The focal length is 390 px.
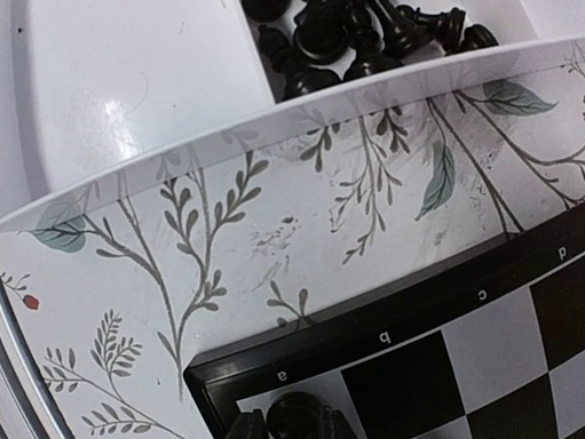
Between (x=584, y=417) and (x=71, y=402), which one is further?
(x=71, y=402)

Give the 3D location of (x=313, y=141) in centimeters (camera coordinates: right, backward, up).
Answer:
(0.7, -12.4, 2.5)

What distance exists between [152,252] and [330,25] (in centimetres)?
9.3

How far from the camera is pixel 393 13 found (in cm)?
10.9

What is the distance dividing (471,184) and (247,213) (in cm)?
7.5

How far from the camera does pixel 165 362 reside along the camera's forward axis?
4.95 inches

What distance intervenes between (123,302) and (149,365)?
2.4cm

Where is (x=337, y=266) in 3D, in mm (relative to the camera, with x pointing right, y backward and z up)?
(14, -123, -15)

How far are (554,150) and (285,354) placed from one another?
11.7 cm

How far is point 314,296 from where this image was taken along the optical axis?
0.123 meters

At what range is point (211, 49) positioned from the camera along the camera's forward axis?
12.5 cm

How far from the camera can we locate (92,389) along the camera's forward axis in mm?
127

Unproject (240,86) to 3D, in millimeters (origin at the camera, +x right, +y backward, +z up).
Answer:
(-17, -125, 45)

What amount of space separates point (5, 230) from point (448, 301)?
138 millimetres

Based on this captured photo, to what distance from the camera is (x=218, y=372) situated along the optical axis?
4.29 inches

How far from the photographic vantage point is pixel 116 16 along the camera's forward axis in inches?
4.99

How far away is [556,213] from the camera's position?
0.119 metres

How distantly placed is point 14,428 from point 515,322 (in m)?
0.208

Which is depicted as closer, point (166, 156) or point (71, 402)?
point (166, 156)

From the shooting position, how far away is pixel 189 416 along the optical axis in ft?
0.411

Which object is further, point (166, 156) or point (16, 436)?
point (16, 436)
